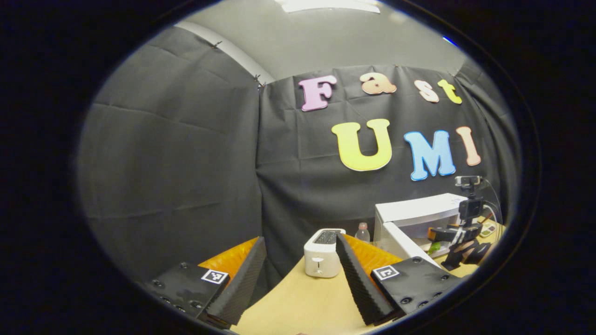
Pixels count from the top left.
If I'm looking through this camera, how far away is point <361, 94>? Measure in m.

Somewhere near 0.831 m.

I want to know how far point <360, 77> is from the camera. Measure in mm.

The depth is 850 mm.

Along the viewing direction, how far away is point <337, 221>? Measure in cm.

76.2 cm from the camera.

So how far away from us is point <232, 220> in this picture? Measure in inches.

I'd say 25.7 in.

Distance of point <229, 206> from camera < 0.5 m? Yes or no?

no

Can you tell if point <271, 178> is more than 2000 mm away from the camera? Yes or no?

no

